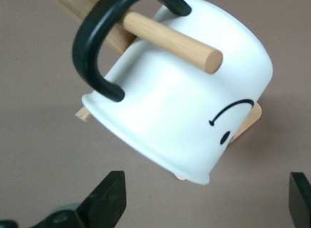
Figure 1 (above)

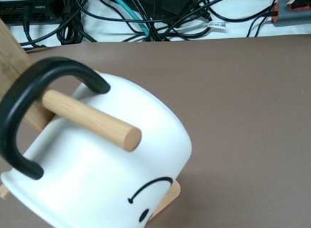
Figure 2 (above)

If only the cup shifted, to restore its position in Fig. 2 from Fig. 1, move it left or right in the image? Left.
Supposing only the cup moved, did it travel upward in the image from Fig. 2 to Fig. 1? Yes.
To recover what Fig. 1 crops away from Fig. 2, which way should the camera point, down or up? Up.
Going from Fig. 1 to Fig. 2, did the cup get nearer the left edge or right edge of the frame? Left edge.
